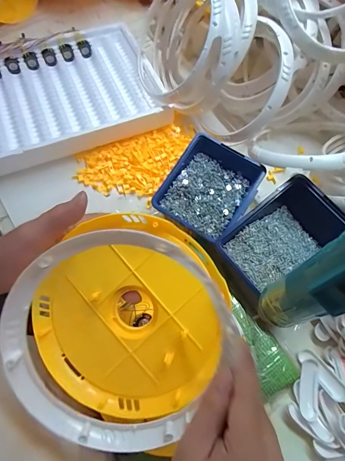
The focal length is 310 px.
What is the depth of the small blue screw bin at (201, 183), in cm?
46.6
